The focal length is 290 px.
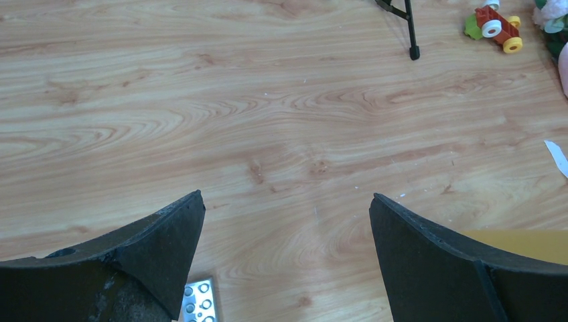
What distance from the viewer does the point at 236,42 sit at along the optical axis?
43.2cm

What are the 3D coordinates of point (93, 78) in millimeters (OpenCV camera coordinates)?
(-258, -113, 377)

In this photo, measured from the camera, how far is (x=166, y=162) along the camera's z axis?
365 mm

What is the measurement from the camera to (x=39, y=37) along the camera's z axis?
378 mm

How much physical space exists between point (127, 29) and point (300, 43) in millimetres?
250

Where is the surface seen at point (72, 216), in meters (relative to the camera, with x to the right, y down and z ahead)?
(-0.248, 0.060, 0.328)

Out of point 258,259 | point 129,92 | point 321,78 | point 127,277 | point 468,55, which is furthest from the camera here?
point 468,55

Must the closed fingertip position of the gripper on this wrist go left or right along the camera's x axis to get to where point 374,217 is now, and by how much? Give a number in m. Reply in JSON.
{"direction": "right", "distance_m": 0.043}

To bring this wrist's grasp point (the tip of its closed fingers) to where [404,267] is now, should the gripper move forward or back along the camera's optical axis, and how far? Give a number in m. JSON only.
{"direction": "back", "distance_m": 0.045}

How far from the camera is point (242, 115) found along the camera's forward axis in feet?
1.316

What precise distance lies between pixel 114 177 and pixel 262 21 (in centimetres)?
31.1

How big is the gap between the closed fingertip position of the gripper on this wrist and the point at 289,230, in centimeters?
23.0

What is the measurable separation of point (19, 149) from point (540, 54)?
2.786ft

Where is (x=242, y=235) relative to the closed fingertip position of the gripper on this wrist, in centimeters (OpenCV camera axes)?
(-5.7, 7.0, 20.7)

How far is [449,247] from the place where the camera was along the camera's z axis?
0.262ft

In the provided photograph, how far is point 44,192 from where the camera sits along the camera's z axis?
1.081 feet

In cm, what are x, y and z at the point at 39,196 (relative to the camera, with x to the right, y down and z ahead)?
(-28.6, 3.7, 32.8)

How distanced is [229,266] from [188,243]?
238 mm

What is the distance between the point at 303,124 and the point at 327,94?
6.5cm

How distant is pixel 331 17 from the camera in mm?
479

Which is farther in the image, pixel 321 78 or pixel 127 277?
pixel 321 78

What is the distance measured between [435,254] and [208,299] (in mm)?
273

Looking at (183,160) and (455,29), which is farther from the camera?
(455,29)

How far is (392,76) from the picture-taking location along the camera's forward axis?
1.533 feet

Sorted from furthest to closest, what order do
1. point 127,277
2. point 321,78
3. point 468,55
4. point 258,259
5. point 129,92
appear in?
point 468,55 → point 321,78 → point 129,92 → point 258,259 → point 127,277

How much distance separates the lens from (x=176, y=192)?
1.170ft

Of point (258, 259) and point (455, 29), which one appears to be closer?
point (258, 259)
